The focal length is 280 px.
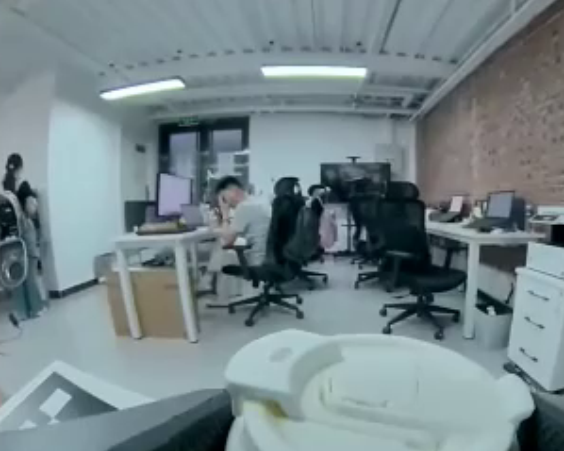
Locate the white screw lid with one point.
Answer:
(374, 421)

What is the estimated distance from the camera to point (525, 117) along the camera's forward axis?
1.669m

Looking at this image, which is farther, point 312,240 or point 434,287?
point 312,240

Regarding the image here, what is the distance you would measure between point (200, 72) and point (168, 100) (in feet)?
4.066

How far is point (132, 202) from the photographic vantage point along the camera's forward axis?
233.3cm

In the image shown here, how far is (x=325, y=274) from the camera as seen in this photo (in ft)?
11.434

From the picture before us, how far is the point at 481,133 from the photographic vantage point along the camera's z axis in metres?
2.378

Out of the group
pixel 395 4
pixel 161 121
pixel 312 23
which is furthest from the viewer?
pixel 161 121

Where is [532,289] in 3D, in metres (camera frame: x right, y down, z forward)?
(1.209, 0.303, 1.010)

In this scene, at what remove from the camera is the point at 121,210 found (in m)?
4.753

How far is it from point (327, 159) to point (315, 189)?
1.739m

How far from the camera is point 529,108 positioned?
1608 millimetres

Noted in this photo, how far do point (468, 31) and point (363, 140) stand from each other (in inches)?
97.93

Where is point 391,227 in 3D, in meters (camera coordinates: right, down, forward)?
(0.849, 0.004, 2.130)

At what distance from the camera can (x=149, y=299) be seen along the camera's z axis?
2.147 m

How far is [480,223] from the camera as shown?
1.731 metres

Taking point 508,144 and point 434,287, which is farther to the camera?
point 508,144

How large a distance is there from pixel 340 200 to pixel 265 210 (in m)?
2.713
